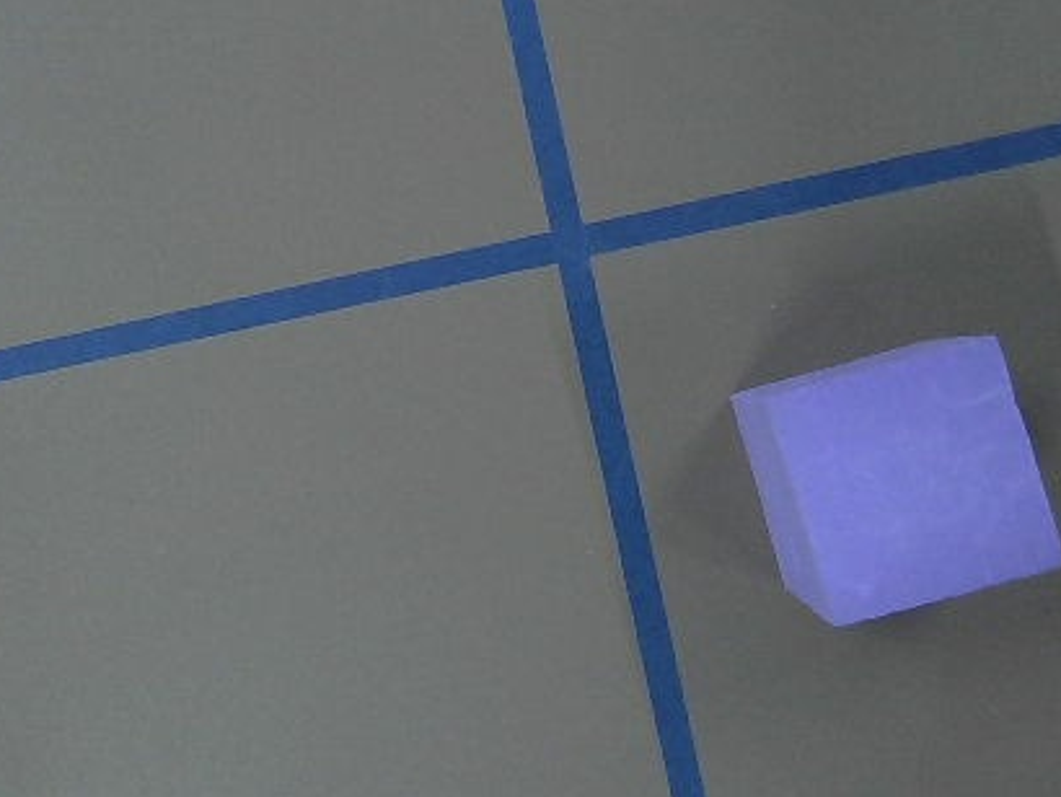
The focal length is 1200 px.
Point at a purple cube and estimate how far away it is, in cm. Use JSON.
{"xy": [904, 472], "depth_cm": 30.0}
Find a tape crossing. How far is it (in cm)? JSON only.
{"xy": [570, 241], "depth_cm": 37.1}
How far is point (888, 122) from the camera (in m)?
0.364
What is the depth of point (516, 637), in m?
0.368
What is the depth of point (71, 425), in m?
0.382
